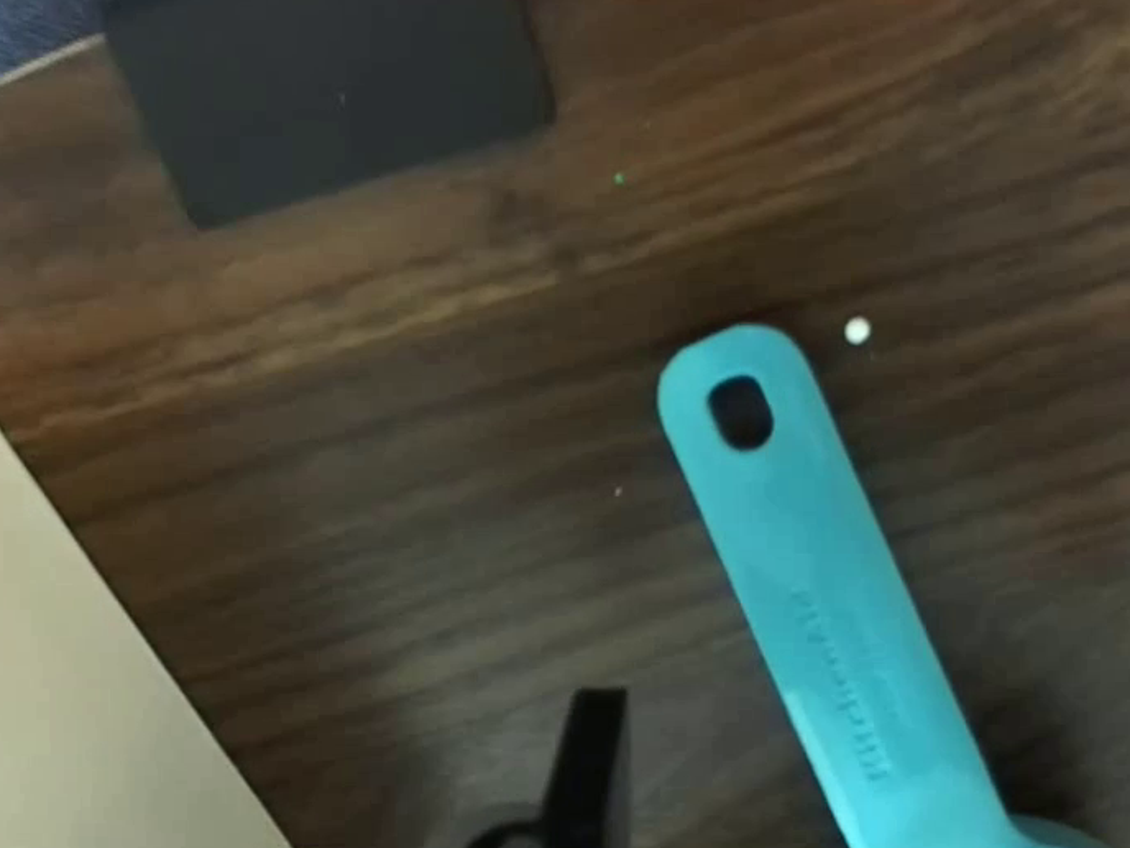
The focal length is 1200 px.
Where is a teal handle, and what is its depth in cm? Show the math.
Pixel: (782, 498)
Edge pixels: (709, 337), (930, 840)
Span in the image = sqrt((930 - 709)^2 + (840 - 337)^2) = 549 px
Real span: about 7.8 cm
Distance from the camera = focal length * real span / span in the image = 1200 * 7.8 / 549 = 17.0 cm
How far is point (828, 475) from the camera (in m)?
0.166
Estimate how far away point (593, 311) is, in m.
0.166
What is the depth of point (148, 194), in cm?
15.7
